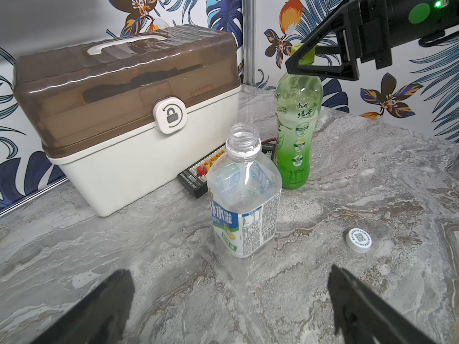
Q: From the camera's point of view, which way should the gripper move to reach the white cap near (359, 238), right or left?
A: Right
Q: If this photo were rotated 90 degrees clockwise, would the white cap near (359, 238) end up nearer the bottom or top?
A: Bottom
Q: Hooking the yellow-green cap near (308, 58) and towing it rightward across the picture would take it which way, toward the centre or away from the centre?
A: Away from the centre
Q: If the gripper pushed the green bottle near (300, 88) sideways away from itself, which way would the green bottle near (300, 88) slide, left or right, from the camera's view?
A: Right
